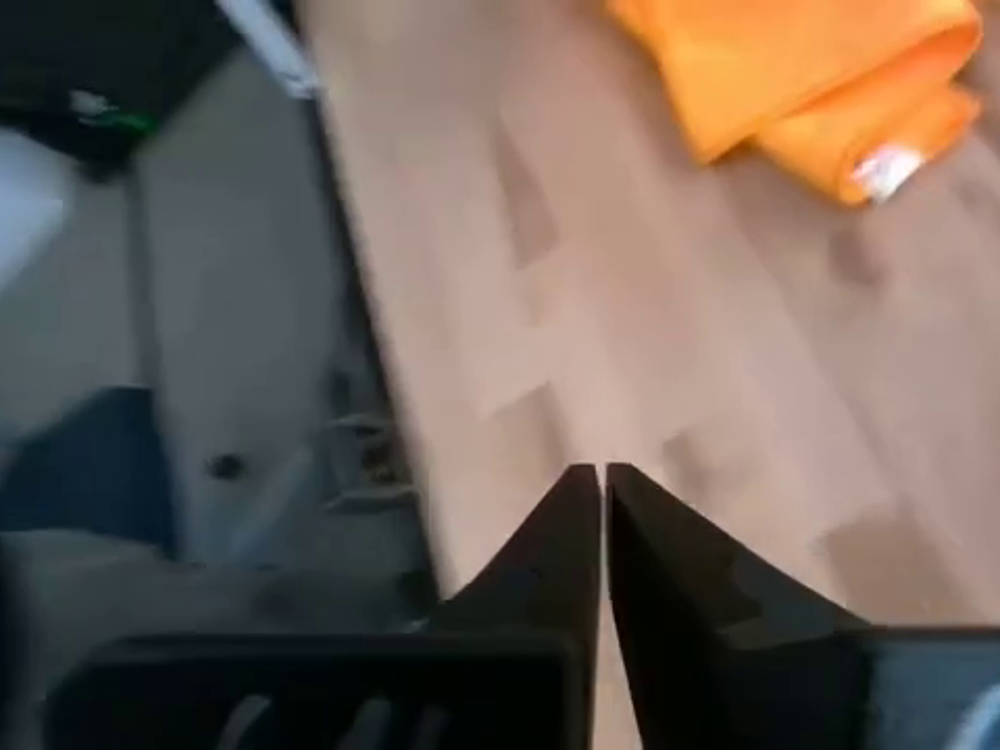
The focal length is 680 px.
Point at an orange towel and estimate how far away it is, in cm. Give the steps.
Pixel: (809, 80)
Edges: (673, 102), (976, 102)
Span in pixels = 976 − 673 = 303 px
Actual span ≈ 12.7 cm
Depth = focal length × actual span / span in pixels = 680 × 12.7 / 303 = 28.5 cm
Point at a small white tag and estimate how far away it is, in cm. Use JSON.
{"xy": [888, 167], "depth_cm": 28.2}
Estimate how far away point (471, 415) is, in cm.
37.3
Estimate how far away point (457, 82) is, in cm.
43.2
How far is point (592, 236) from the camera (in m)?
0.357
